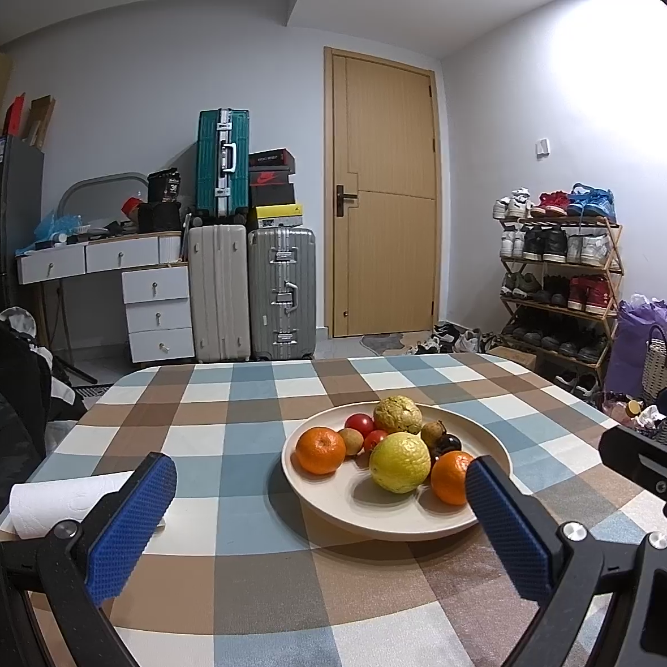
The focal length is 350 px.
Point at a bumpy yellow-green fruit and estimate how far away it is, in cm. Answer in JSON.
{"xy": [397, 414], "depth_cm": 36.0}
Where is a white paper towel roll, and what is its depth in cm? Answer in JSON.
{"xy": [69, 504], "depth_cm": 20.2}
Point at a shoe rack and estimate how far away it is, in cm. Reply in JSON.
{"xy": [559, 283], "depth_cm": 159.5}
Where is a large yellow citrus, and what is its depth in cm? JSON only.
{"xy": [400, 463], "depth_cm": 27.3}
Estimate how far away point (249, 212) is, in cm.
192.7
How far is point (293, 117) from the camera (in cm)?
214.8
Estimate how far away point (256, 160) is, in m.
2.003
